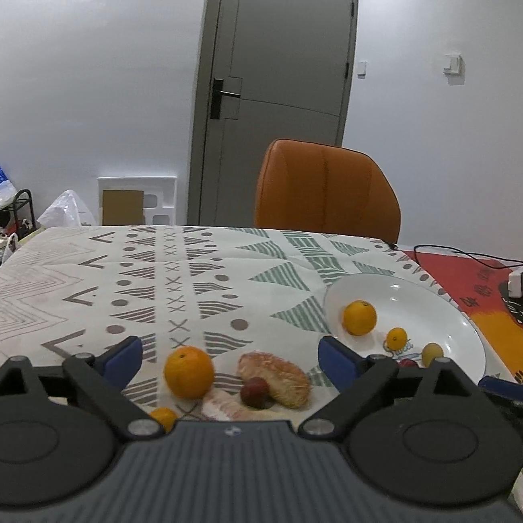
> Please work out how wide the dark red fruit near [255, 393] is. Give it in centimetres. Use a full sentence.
Width-wise, the dark red fruit near [255, 393] comes in at 2.4 centimeters.
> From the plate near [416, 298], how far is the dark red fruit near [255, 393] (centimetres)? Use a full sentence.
Measured in 3D, the distance from the plate near [416, 298] to the dark red fruit near [255, 393] is 26.1 centimeters.
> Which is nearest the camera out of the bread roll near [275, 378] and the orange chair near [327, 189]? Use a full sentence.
Between the bread roll near [275, 378] and the orange chair near [327, 189], the one closer to the camera is the bread roll.
